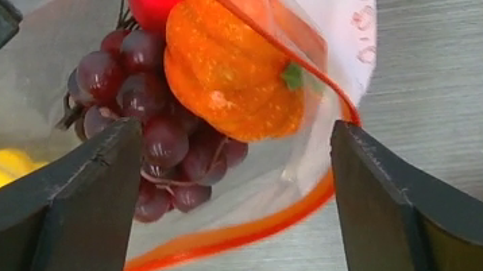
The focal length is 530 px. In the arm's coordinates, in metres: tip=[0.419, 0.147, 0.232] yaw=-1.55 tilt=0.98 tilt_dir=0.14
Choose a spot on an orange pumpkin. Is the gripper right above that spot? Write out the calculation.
Orange pumpkin: at (239, 82)
Spot straight below the gripper: (260, 132)
Gap right in the picture ≈ -0.006 m
Gap up in the picture ≈ 0.017 m
Picture right, in the arm's axes = (cos(yaw), sin(yaw)) = (cos(-1.55), sin(-1.55)) = (0.021, -1.000)
Picture up, in the arm's axes = (-sin(yaw), cos(yaw)) = (1.000, 0.021)
Move = gap right * picture right + gap up * picture up = -0.006 * (0.021, -1.000) + 0.017 * (1.000, 0.021) = (0.017, 0.006) m
Target = tip + move = (0.419, 0.147) + (0.017, 0.006) = (0.436, 0.153) m
Length of the move = sqrt(0.017^2 + 0.006^2) = 0.018 m
Lined up (within 0.02 m)? 0.018 < 0.02, so yes
